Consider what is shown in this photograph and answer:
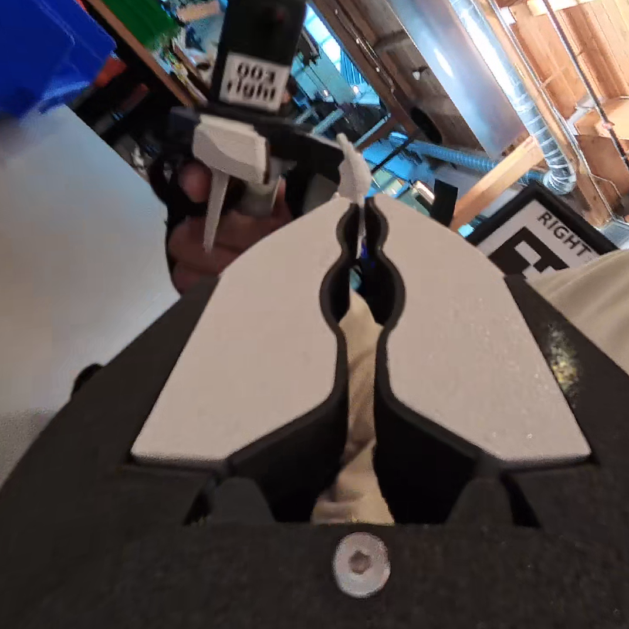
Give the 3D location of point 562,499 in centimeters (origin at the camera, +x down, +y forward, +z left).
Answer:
(2.2, 6.0, -3.1)

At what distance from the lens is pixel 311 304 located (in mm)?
89

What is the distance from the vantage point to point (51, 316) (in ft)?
0.970

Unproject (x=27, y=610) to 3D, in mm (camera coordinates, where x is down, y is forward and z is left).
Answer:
(29, 59, 29)

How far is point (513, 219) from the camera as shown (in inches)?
28.01

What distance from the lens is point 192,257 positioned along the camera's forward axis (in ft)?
0.903

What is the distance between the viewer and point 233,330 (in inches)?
3.38

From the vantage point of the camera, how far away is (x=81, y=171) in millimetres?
477

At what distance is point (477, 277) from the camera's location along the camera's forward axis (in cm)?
9.2

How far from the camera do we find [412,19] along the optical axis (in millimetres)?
3736

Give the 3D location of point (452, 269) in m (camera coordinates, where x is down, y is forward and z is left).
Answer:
(-0.010, 0.094, -0.029)

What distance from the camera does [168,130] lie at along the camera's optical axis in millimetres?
226
